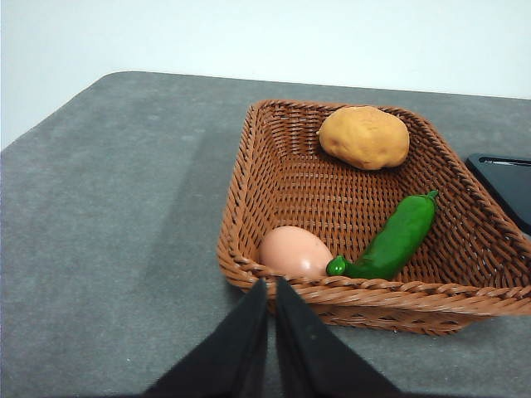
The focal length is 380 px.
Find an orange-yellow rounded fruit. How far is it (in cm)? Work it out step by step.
Location: (366, 137)
Endpoints: (325, 120), (407, 154)
Apparent size = √((407 − 325)² + (154 − 120)²) = 89 px
Actual size ≈ 9.1 cm
Depth = focal length × actual size ÷ apparent size = 380 × 9.1 ÷ 89 = 38.9 cm
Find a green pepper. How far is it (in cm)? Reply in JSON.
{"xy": [393, 246], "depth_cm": 26.8}
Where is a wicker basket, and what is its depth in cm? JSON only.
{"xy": [467, 275], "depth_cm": 26.6}
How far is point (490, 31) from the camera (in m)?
0.669
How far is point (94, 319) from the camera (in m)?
0.244
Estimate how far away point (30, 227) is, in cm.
31.3
